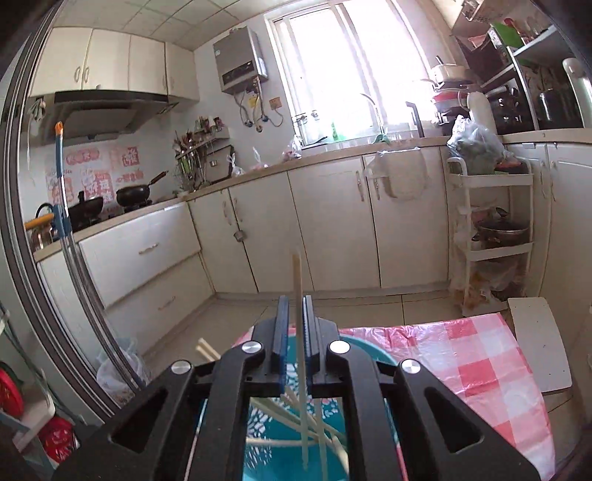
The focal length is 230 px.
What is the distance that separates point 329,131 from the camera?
1.447 meters

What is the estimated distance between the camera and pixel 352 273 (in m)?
1.133

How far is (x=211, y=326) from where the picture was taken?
4.071 ft

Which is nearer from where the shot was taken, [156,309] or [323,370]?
[323,370]

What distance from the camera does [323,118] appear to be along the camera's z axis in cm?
142.8

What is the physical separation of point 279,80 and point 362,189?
1138 millimetres

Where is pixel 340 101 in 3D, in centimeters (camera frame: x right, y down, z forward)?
(31.4, -103.1, 134.7)

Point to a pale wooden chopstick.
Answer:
(297,274)

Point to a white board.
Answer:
(537, 348)

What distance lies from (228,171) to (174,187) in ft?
2.018

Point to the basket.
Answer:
(370,352)

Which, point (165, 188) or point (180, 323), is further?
point (165, 188)

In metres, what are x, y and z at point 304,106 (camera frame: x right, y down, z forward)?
(0.066, -1.035, 1.438)

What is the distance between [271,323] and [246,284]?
135.3 centimetres

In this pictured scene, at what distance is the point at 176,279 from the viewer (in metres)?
1.222

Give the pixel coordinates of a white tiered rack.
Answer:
[492,237]

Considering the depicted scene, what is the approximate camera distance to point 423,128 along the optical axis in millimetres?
1199

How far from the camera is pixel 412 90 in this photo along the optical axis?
111.3 centimetres

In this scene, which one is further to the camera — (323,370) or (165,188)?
(165,188)

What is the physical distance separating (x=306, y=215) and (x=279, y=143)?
0.758m

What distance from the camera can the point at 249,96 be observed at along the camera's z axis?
4.724 ft
